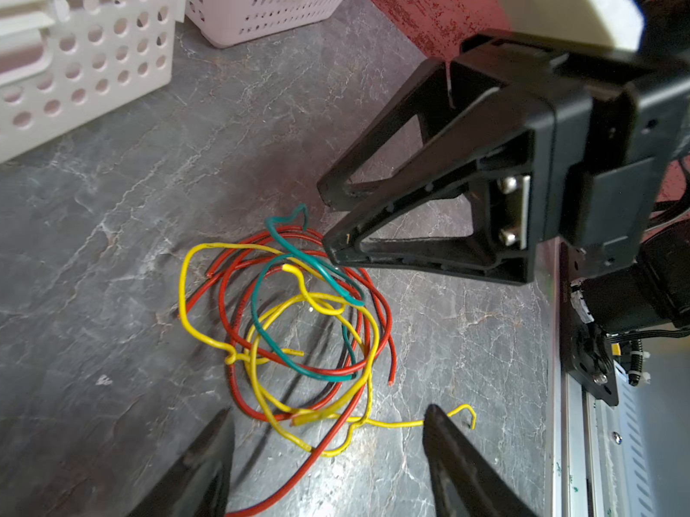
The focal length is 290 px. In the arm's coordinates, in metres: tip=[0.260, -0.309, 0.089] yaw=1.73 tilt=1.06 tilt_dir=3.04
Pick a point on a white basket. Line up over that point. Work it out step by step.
White basket: pixel (230, 22)
Where the gripper would land: (269, 428)
Offset right in the image ≈ -0.071 m
Offset up in the image ≈ 0.269 m
Image right, in the arm's axes = (cos(yaw), sin(yaw)) = (cos(1.73), sin(1.73)) = (-0.159, 0.987)
Image up, in the arm's axes = (-sin(yaw), cos(yaw)) = (-0.987, -0.159)
Move = offset right × image right + offset up × image up = -0.071 × (-0.159, 0.987) + 0.269 × (-0.987, -0.159) = (-0.254, -0.113) m
New position = tip + move = (0.260, -0.309) + (-0.254, -0.113) = (0.006, -0.422) m
Length of the move = √((-0.254)² + (-0.113)²) = 0.278 m
Lined up before the move (within 0.02 m)? 0.278 ≥ 0.02, so no
